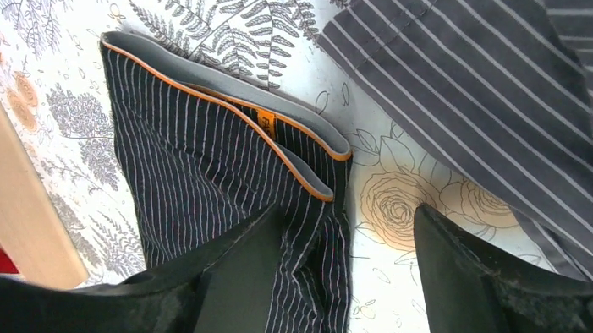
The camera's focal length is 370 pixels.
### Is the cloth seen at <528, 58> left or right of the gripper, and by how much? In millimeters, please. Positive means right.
+51

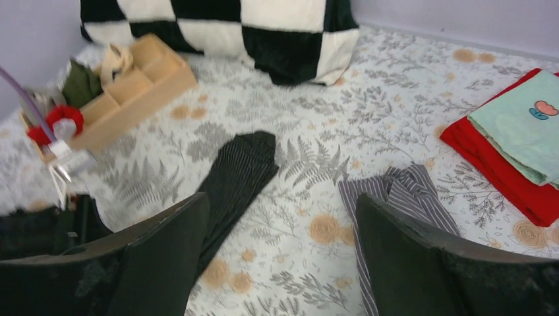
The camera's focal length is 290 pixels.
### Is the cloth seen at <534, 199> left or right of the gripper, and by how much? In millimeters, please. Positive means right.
+353

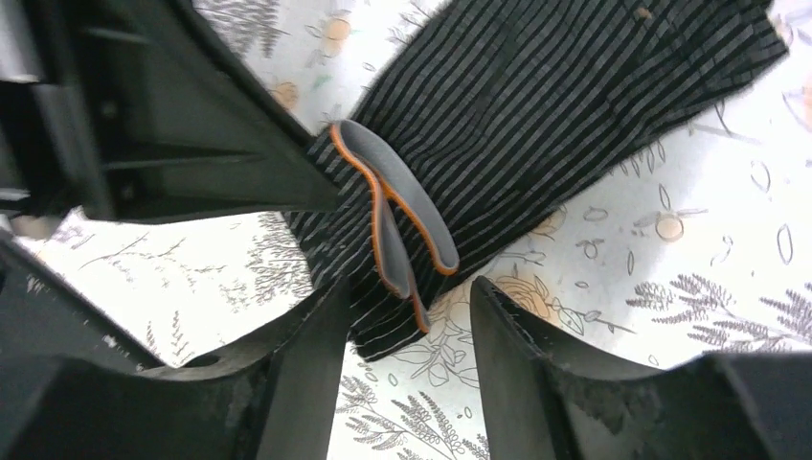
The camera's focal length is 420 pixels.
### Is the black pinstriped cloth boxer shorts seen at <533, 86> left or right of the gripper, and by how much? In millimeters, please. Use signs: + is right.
+49

